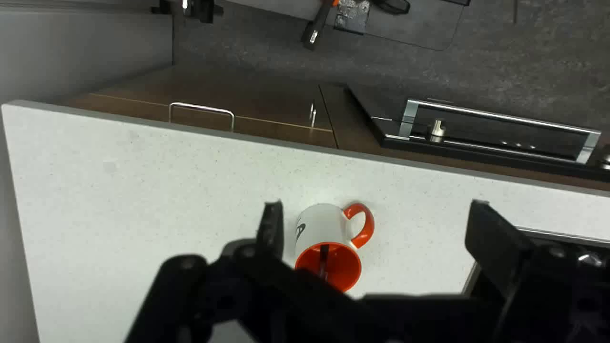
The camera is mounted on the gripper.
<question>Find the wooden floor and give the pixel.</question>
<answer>I don't see any wooden floor in this image.</answer>
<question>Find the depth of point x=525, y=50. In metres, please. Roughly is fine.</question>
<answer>1.27 m from the camera.</answer>
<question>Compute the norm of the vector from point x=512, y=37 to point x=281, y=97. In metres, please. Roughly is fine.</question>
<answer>Approximately 0.95 m.</answer>
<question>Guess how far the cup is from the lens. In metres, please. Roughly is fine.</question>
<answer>Roughly 0.46 m.</answer>
